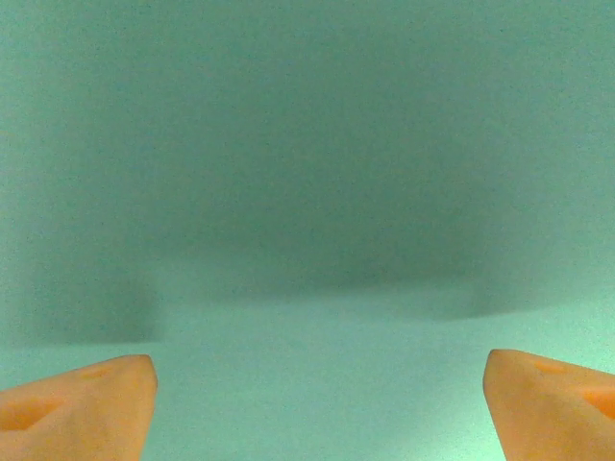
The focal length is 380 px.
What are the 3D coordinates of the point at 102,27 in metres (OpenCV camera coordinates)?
(-0.043, -0.042, 0.076)

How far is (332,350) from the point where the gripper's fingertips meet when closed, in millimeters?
16

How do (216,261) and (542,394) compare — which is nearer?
(542,394)

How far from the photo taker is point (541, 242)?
0.099 metres

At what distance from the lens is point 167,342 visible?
0.105m

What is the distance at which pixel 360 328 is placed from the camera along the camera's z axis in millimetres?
106

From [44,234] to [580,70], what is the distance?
13.2cm

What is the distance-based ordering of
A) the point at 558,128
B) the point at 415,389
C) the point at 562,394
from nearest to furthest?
the point at 562,394 → the point at 558,128 → the point at 415,389

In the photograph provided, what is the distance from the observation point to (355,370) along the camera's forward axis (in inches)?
4.40

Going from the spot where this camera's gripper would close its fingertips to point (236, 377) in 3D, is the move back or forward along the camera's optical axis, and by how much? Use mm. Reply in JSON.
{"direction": "forward", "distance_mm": 18}

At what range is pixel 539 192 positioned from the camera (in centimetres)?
9.4

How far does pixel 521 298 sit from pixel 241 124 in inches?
3.49

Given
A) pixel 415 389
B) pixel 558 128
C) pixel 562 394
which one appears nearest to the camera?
pixel 562 394

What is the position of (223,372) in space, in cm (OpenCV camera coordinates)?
(-2.6, 4.1, 11.0)

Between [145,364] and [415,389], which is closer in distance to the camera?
[145,364]

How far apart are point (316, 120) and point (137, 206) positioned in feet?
0.155

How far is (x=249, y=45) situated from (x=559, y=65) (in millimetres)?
69

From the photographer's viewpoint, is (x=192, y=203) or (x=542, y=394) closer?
(x=542, y=394)

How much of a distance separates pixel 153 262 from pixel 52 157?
1.30 inches

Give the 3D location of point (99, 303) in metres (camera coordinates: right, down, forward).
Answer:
(-0.057, 0.019, 0.099)

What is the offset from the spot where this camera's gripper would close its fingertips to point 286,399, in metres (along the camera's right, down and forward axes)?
(-0.009, 0.016, 0.022)

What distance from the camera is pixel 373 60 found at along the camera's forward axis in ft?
0.266

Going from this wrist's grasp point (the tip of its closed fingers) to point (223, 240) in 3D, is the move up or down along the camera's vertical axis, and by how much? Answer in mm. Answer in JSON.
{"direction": "up", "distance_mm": 33}

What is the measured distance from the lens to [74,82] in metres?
0.080

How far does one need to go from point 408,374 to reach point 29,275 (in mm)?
108

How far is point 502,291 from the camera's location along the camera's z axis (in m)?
0.104

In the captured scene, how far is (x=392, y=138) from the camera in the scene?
87 millimetres
